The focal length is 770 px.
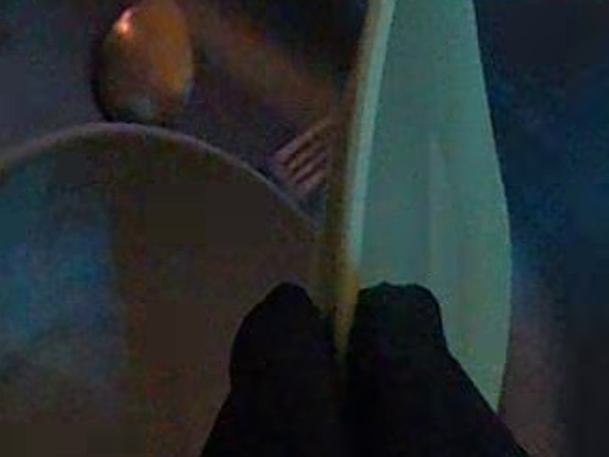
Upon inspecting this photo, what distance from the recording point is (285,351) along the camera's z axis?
7.9 cm

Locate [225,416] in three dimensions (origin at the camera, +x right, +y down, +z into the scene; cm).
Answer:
(-0.8, 1.9, 7.4)

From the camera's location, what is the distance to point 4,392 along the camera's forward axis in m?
0.204

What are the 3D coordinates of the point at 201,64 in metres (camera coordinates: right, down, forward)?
(-0.044, -0.069, 0.323)

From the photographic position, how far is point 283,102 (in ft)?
1.143

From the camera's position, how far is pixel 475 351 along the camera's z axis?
0.211 metres

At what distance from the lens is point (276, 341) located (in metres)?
0.080

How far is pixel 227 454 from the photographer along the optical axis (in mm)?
69

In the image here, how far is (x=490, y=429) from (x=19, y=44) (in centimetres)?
25.0

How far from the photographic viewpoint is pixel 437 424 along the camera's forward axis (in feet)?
0.223

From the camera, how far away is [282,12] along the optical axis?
0.335 metres

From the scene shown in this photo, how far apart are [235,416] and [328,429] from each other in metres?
0.010

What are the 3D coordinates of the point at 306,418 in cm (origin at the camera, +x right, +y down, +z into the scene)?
(0.0, 1.8, 6.9)

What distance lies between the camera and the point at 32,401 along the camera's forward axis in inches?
8.17
